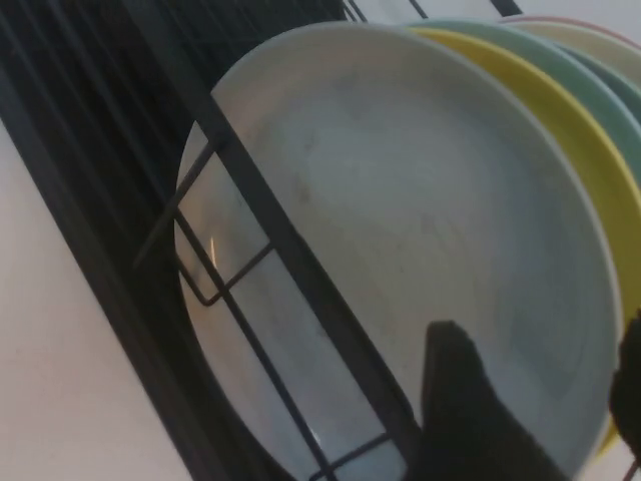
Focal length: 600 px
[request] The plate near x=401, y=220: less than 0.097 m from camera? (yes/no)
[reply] no
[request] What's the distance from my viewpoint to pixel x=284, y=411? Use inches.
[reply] approximately 10.3 in
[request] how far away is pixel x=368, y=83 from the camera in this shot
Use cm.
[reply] approximately 20.7 cm
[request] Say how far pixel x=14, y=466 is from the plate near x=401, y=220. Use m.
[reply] approximately 0.180 m
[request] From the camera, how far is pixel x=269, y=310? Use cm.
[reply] approximately 25.7 cm
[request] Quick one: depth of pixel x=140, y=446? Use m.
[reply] approximately 0.271 m
